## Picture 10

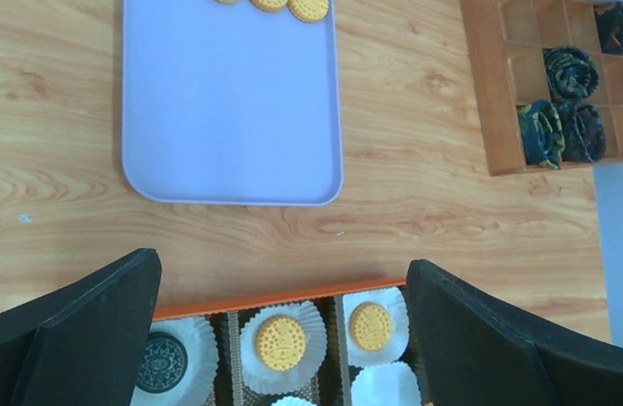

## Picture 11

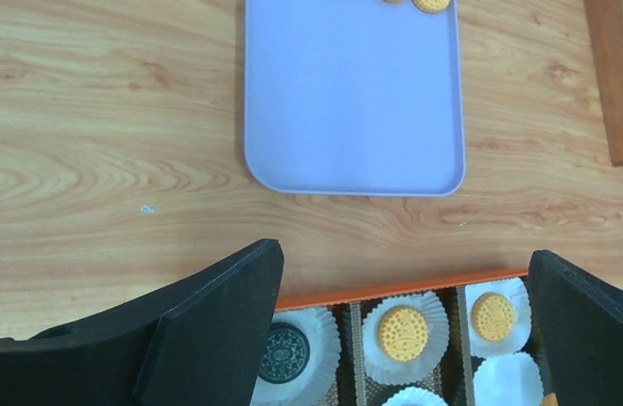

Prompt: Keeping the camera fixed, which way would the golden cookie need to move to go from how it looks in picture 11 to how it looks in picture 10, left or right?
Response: left

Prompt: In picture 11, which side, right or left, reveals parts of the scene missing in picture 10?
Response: left

